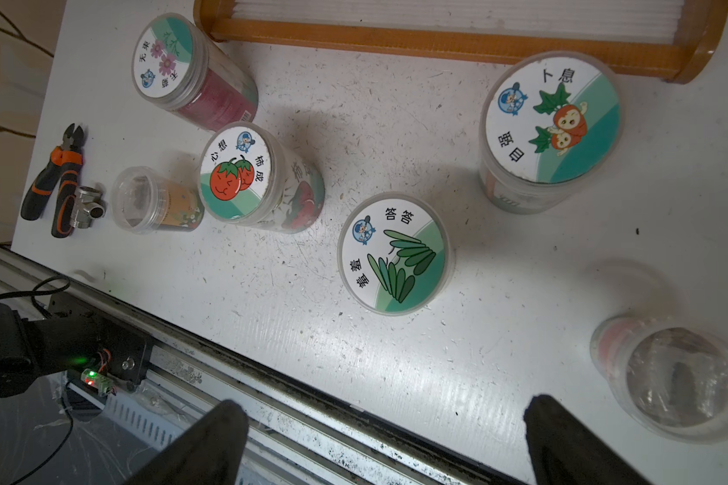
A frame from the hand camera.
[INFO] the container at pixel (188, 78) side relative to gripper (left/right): Left
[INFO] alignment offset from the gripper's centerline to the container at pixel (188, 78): 18 cm left; 10 cm up
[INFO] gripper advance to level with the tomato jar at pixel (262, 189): 17 cm
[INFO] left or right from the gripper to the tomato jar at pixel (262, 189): Left
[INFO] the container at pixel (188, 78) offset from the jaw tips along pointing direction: 25 cm
